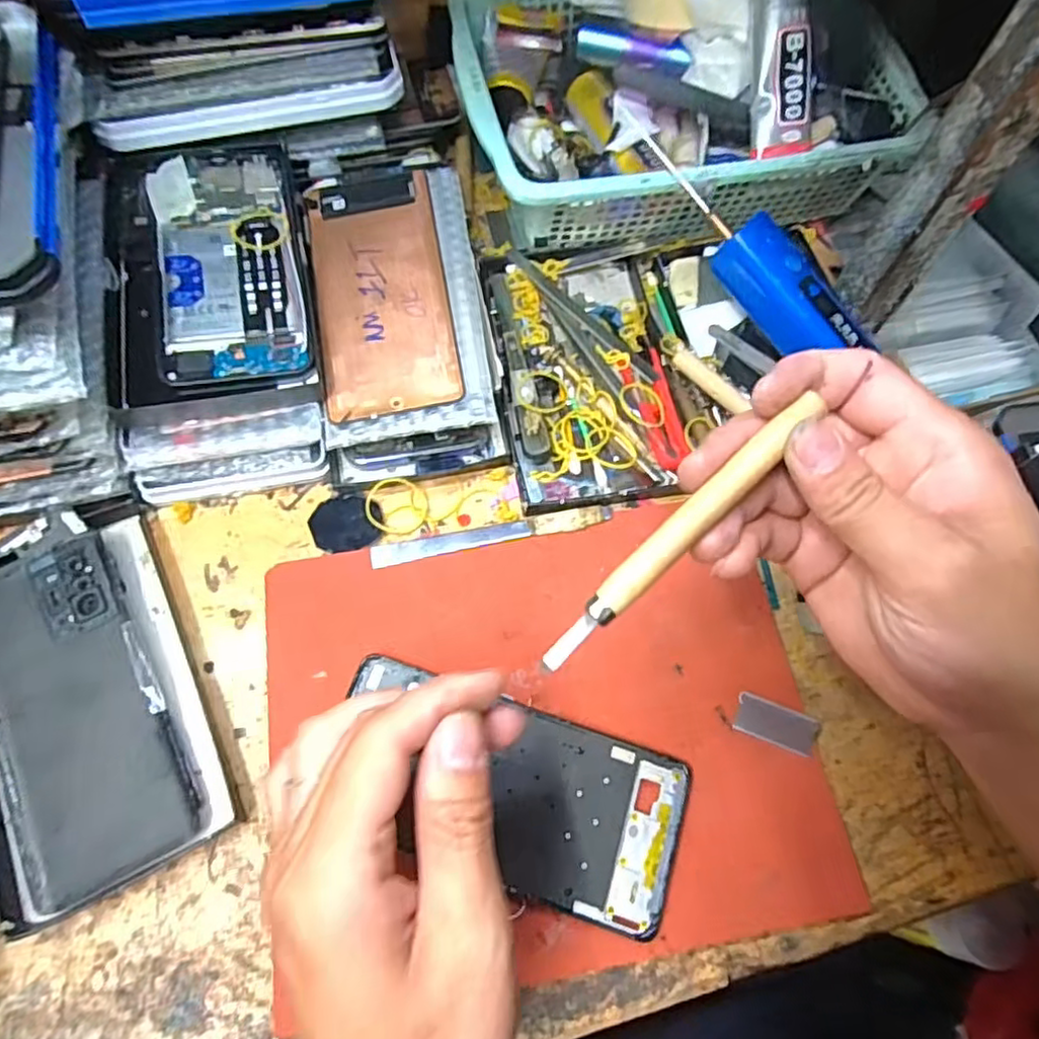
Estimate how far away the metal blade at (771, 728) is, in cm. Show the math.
Edge pixels: (736, 708), (817, 740)
Actual size ≈ 4.1 cm
Size in pixels = √((817 - 736)² + (740 - 708)²) = 87 px
Focal length ≈ 670 px
Depth = focal length · actual size / size in pixels = 670 · 4.1 / 87 = 31.6 cm
